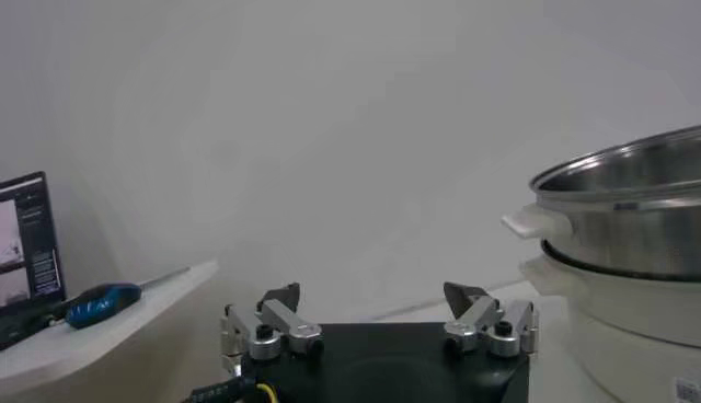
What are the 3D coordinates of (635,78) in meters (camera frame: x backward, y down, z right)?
(-0.612, -0.218, 0.485)

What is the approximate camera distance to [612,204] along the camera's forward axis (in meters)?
0.282

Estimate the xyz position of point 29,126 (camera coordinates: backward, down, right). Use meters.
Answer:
(-0.697, -0.153, -0.636)

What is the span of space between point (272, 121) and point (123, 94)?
0.293m

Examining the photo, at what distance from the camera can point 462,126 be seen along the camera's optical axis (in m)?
0.643

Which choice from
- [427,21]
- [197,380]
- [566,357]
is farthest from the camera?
[197,380]

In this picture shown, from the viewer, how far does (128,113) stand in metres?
0.681

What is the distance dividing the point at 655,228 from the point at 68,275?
93.8 cm

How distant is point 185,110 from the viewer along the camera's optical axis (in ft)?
2.207

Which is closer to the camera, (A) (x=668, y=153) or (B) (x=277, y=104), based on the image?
(A) (x=668, y=153)

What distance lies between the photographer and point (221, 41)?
2.137ft

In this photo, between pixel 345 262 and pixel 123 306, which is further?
pixel 345 262

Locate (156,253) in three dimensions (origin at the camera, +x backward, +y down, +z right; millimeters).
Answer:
(-712, 97, -394)

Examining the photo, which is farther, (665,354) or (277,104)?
(277,104)

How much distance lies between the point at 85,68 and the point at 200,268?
0.450m

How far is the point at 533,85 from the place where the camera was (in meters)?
0.626

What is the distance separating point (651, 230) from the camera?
265mm

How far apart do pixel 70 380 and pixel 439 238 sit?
831mm

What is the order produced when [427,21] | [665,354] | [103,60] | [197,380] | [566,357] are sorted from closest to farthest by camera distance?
[665,354] → [566,357] → [427,21] → [103,60] → [197,380]

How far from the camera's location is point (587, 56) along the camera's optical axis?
613 millimetres

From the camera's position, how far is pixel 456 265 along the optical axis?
676 millimetres

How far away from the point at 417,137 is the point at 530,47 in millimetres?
245

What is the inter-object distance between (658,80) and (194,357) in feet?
3.307
